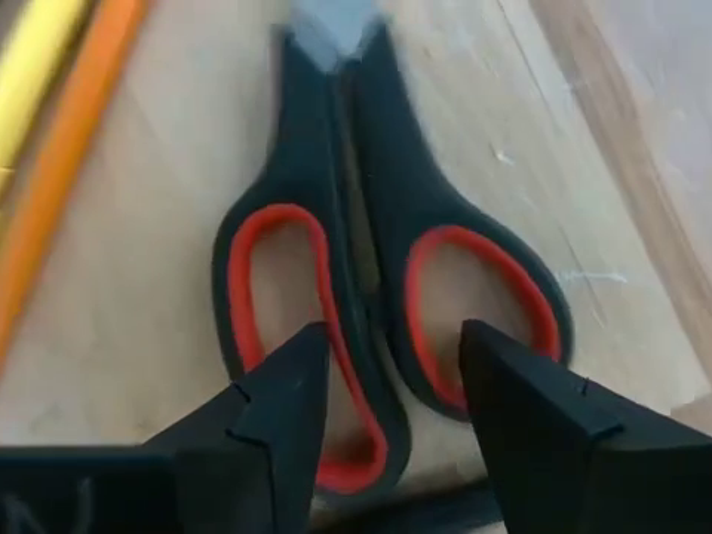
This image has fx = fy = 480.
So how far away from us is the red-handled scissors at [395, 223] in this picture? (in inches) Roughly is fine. 4
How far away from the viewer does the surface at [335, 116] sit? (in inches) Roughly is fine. 4
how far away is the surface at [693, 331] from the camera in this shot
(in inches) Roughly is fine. 4
